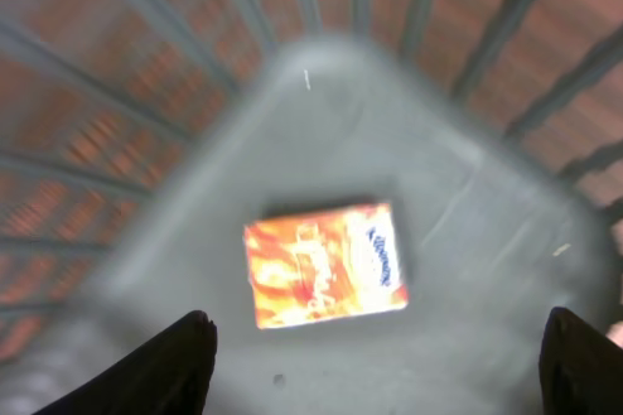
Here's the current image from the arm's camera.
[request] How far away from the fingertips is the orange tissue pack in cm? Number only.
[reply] 12.0
